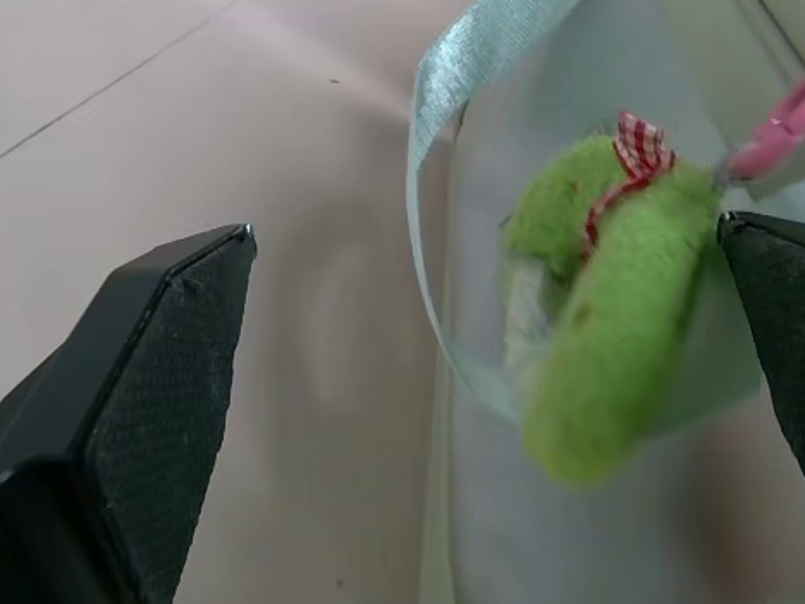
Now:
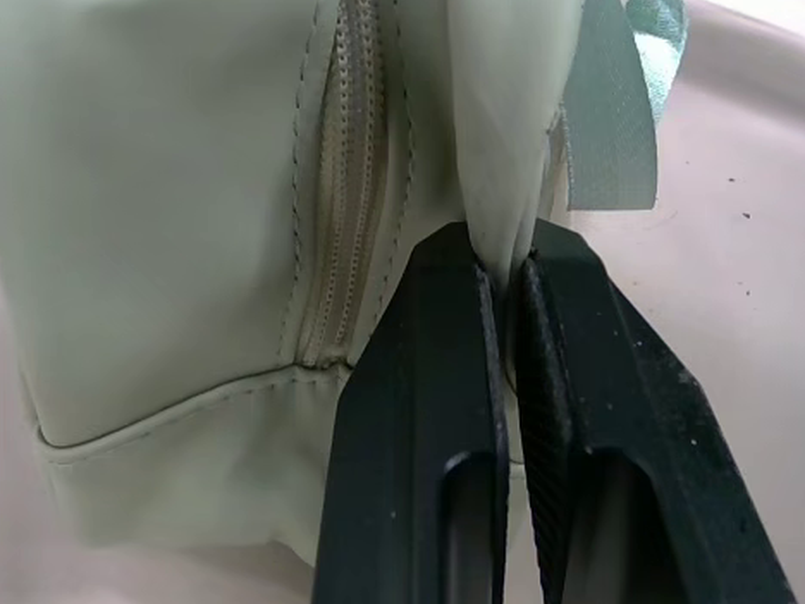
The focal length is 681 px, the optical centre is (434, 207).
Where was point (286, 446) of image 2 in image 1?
out of view
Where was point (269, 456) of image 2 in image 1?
out of view
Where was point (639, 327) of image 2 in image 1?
on the gripper
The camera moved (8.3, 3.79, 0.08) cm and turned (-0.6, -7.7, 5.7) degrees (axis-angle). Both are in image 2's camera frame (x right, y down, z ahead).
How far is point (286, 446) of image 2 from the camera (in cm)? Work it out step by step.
Same point in image 1: out of view, so can't triangulate
Depth by eye ~ 11.1 cm
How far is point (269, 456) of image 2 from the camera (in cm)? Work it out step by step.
Same point in image 1: out of view, so can't triangulate
Depth by eye ~ 11.2 cm
